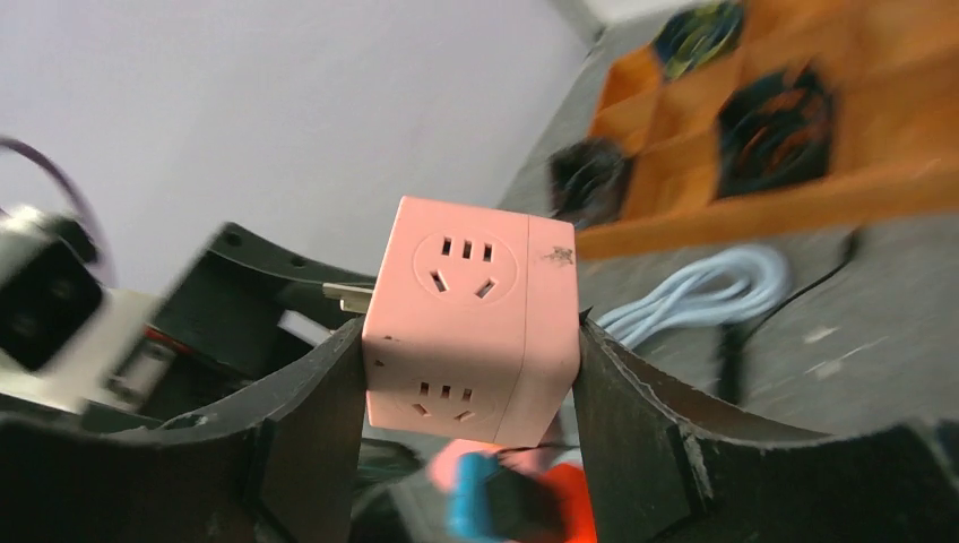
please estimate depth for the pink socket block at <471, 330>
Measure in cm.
12.9

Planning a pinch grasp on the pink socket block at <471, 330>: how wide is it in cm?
5.7

